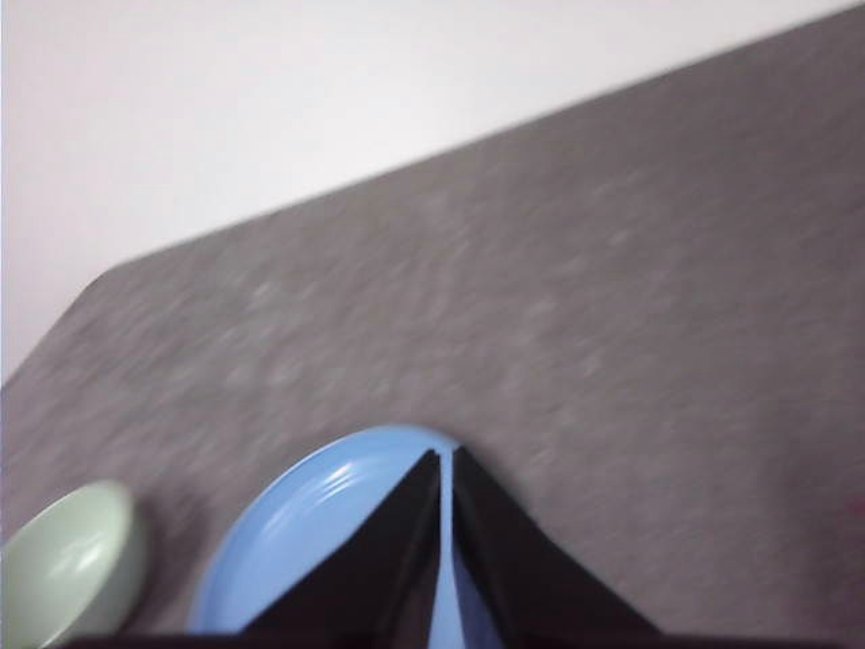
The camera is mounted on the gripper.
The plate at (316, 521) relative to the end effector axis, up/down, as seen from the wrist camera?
Jog 19.7 cm down.
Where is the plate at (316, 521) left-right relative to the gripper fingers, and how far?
Roughly 8.4 cm left.
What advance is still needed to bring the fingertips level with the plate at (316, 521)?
It's 22.6 cm.
